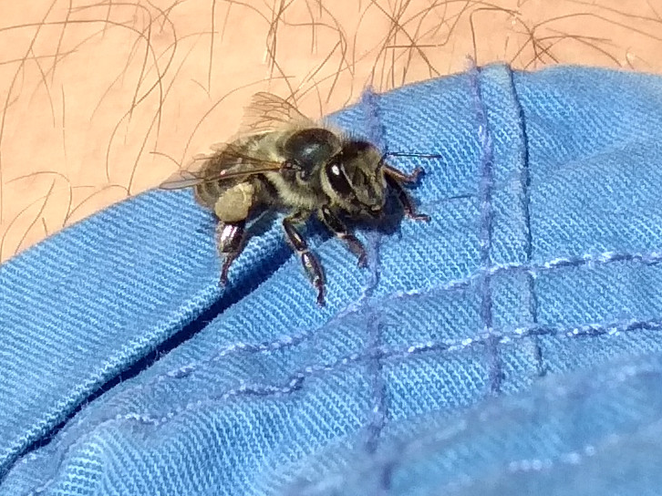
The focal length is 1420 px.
What's the z-distance of the bee near 294,182 from the camera (cm)? Round it. Number only. Answer: 8
